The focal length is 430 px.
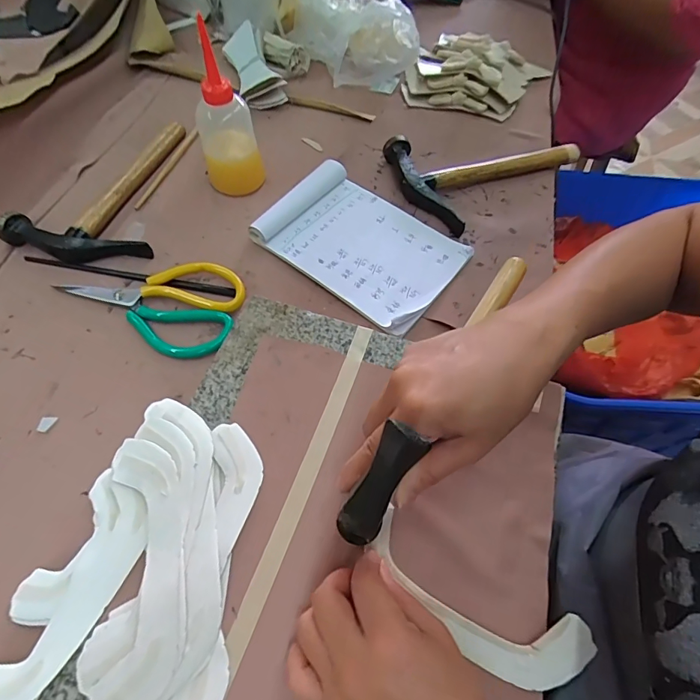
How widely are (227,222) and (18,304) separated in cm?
22.4

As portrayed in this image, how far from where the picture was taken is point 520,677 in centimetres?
27.0

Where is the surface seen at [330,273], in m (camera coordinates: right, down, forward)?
(-0.020, -0.080, 0.449)

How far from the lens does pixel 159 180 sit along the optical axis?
51.6 cm

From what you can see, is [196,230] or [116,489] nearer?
[116,489]

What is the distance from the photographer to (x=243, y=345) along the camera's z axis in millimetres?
388

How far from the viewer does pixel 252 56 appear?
2.024 ft

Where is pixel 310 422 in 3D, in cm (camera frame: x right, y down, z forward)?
(-3.2, 5.9, 35.2)

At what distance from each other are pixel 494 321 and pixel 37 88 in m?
0.585

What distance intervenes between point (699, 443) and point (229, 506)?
0.959ft

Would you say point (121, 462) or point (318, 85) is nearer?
point (121, 462)

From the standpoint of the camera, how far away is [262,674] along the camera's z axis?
0.896 feet

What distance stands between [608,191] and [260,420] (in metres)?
0.889

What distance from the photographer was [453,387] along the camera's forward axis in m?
0.232

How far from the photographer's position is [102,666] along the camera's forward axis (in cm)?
26.0

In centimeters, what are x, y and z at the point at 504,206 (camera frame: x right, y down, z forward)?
(18.4, -17.1, 51.5)

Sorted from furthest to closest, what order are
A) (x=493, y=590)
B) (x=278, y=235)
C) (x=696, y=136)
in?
(x=696, y=136) → (x=278, y=235) → (x=493, y=590)

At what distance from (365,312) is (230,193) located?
0.770ft

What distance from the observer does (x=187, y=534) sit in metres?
0.294

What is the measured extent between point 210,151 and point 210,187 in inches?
1.86

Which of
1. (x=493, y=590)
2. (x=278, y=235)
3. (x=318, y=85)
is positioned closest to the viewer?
(x=493, y=590)

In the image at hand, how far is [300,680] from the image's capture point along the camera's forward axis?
0.243m

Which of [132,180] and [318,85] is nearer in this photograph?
[132,180]
